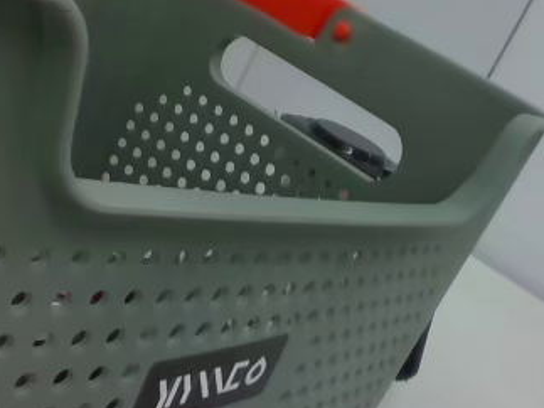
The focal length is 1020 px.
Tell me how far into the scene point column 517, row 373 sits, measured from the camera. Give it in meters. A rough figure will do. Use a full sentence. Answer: The camera is separated from point column 517, row 373 by 0.72 m.
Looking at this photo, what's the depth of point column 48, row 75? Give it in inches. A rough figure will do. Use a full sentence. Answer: Looking through the camera, point column 48, row 75 is about 7 in away.
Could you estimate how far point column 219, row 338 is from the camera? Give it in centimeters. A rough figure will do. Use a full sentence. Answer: Point column 219, row 338 has a depth from the camera of 26 cm.
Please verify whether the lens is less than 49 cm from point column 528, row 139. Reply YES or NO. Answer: YES
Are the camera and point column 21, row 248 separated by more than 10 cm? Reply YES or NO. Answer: YES
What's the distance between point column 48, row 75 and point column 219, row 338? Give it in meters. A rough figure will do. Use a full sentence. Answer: Point column 219, row 338 lies at a distance from point column 48, row 75 of about 0.11 m.
